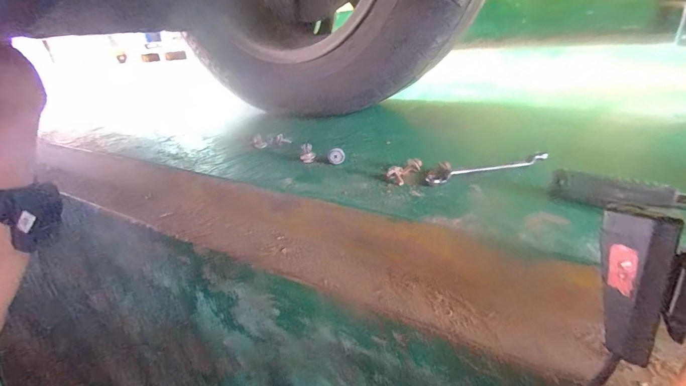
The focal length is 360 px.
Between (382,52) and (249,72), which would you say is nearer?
(382,52)

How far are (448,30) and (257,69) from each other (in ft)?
1.127

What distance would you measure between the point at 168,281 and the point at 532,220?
1.558 ft

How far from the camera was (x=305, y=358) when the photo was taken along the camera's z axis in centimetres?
39.2

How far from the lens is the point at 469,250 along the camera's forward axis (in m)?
0.301

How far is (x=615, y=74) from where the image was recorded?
1.213 meters

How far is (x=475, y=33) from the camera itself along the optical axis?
172.6cm

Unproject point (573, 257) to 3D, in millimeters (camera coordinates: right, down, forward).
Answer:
(165, 46, 255)

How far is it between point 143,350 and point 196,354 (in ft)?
0.336

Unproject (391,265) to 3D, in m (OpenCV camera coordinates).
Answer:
(0.047, 0.069, 0.344)

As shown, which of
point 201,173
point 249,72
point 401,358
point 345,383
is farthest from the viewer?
point 249,72

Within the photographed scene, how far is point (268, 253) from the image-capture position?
388 millimetres

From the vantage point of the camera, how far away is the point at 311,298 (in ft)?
1.122

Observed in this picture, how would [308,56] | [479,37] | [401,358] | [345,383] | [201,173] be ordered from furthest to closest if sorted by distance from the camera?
[479,37] → [308,56] → [201,173] → [345,383] → [401,358]

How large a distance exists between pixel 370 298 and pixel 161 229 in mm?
306

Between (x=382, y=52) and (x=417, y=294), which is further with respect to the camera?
(x=382, y=52)

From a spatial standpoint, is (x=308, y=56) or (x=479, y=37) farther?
(x=479, y=37)

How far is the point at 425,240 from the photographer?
321 millimetres

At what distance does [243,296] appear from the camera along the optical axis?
0.412 meters

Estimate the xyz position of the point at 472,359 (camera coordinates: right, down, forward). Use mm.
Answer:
(97, 125, 267)

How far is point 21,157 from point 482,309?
0.456m

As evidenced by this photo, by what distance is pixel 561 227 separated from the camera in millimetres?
278

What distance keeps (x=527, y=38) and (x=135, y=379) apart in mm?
1972
